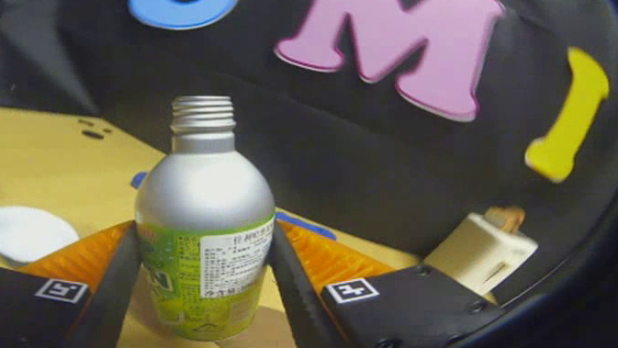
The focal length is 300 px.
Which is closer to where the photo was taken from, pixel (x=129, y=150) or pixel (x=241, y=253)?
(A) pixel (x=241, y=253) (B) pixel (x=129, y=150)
A

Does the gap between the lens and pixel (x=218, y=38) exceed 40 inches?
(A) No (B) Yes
A

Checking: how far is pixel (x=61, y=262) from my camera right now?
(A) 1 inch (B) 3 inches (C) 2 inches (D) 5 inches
B

